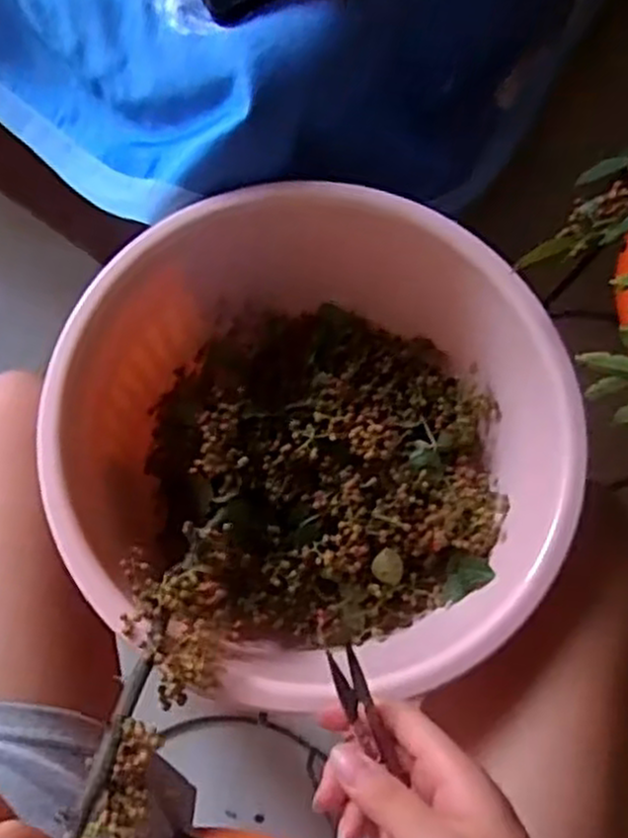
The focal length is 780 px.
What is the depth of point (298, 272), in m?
0.461
